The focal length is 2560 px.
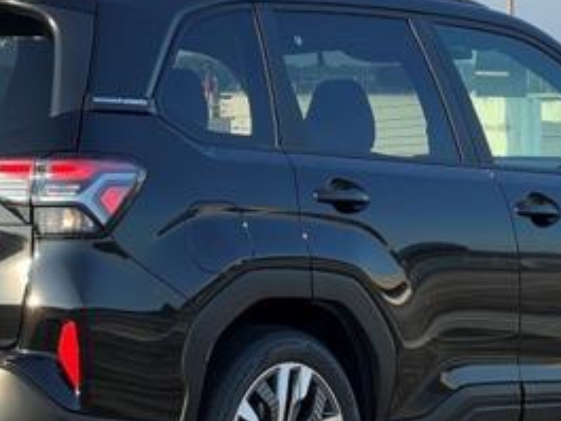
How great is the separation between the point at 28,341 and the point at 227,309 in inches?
26.2

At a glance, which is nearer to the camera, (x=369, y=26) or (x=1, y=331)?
(x=1, y=331)

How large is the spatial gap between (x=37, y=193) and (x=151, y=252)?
0.38 metres

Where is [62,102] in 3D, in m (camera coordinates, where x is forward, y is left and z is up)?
(7.10, 0.61, 0.30)

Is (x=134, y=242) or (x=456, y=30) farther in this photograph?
(x=456, y=30)

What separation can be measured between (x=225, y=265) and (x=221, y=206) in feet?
0.57

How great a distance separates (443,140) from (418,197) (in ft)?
1.07

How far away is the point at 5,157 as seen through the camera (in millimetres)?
7002

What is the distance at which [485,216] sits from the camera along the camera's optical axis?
831 centimetres

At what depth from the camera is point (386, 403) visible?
7.99m

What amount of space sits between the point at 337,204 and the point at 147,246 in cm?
86

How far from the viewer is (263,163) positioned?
24.9 feet

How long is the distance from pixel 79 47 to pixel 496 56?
1995mm

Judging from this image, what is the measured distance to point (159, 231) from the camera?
715 cm

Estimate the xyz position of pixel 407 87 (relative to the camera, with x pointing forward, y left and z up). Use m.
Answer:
(8.32, -0.41, 0.40)

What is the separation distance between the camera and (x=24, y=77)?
23.7 ft

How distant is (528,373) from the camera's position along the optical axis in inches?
334

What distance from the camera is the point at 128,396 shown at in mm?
7112

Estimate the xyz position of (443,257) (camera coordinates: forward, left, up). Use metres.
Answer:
(8.11, -0.52, -0.15)

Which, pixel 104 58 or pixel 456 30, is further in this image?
pixel 456 30

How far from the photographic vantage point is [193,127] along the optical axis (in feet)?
24.4
